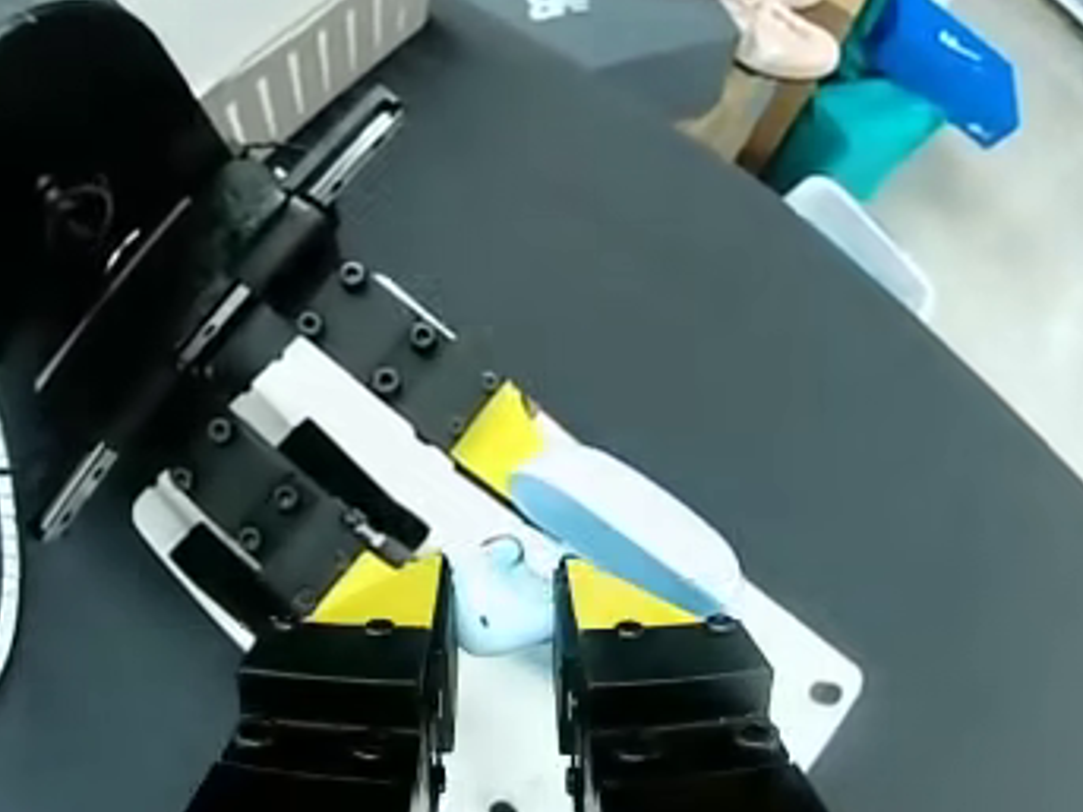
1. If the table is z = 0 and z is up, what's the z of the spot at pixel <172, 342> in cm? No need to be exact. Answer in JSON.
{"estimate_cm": 16}
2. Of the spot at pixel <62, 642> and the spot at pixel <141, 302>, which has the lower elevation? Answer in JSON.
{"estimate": "spot at pixel <62, 642>"}
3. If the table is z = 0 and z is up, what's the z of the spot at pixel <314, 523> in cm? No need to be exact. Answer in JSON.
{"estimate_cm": 15}
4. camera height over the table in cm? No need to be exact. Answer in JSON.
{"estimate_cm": 28}
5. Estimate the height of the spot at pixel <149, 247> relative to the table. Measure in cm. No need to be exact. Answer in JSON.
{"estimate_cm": 16}
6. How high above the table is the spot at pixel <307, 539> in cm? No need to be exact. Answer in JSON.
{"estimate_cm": 15}
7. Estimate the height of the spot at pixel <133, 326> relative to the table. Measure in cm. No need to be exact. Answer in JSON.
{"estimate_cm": 16}
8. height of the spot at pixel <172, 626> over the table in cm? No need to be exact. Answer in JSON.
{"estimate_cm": 0}
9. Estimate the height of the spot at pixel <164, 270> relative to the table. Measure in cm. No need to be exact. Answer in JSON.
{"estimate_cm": 16}
